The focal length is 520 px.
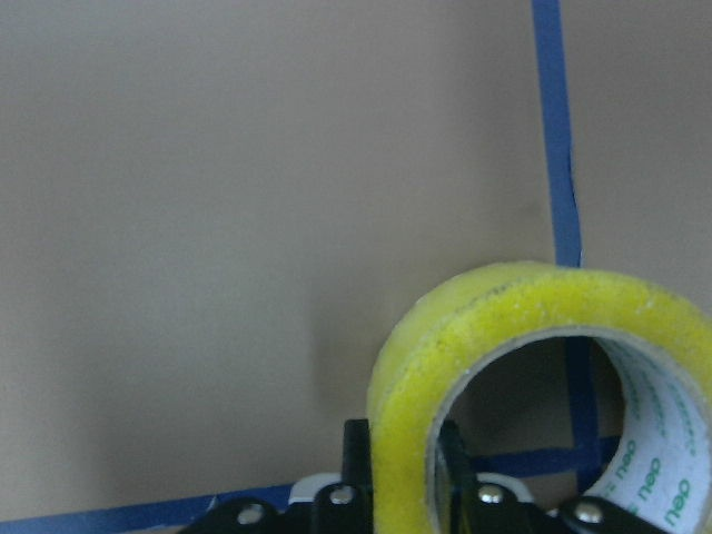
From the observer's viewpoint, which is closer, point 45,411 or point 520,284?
point 520,284

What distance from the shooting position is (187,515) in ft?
0.62

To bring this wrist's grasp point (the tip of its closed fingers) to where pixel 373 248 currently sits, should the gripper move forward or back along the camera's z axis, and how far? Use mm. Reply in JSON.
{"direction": "forward", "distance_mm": 26}

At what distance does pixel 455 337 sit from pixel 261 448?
9.7cm

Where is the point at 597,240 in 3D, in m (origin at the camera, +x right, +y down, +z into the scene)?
(0.088, -0.010, 0.189)

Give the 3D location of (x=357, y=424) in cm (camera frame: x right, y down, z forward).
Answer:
(0.0, 4.7, 15.5)

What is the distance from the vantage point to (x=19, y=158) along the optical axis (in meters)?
0.18

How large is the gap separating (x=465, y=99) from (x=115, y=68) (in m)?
0.12

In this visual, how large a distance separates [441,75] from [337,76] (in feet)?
0.12

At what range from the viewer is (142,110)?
181mm

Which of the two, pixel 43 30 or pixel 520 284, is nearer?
pixel 520 284

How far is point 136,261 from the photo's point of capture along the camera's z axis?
18.4 centimetres

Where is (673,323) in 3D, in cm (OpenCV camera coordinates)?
(8.1, 1.4, 13.3)

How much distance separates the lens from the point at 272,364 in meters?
0.19

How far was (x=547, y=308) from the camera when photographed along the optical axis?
0.425 ft

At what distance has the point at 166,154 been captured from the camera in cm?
18.2

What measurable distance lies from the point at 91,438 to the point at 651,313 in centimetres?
18.7

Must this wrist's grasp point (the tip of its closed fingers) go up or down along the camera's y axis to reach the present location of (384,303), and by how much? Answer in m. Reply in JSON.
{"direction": "up", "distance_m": 0.045}

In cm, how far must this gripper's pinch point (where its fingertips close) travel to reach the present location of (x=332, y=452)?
3.9

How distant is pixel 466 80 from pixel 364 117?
39 mm

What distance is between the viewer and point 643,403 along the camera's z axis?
175mm

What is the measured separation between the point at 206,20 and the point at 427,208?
102 mm

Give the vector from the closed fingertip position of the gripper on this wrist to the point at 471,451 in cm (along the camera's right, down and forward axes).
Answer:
(2.9, 1.0, 3.1)

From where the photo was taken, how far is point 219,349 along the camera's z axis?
0.19 meters
